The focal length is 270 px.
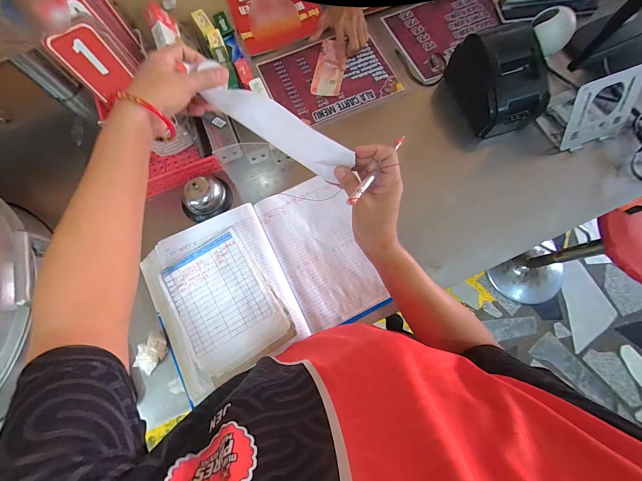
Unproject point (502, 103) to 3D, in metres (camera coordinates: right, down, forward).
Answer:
(0.341, -0.257, 0.513)

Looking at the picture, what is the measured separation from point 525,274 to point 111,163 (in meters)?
1.638

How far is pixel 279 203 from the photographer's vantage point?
522 millimetres

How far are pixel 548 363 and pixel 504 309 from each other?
0.901 ft

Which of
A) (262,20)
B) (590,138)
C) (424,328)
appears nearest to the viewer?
(424,328)

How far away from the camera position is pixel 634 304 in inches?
52.02

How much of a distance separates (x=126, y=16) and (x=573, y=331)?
6.364ft

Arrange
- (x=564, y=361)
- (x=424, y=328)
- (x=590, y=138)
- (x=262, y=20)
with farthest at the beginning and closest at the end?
(x=564, y=361) > (x=262, y=20) > (x=590, y=138) > (x=424, y=328)

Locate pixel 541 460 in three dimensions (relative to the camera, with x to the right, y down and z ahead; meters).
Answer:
(0.130, 0.130, 0.161)

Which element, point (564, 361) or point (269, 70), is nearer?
point (269, 70)

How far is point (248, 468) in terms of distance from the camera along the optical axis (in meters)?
0.187

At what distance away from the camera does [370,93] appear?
0.600m

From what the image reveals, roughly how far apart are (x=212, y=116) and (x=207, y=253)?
0.234 metres

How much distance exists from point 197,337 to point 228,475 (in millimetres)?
288

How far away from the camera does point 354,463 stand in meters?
0.183

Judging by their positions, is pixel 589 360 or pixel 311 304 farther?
pixel 589 360

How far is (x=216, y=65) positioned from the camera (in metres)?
0.332

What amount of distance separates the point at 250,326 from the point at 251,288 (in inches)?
2.39

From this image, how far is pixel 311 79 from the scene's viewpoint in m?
0.611

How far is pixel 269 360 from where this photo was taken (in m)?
0.365

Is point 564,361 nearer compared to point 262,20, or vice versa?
point 262,20

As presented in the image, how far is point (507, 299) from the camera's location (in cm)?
134.6

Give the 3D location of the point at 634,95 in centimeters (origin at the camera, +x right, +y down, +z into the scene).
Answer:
(60.7, -28.2, 52.8)
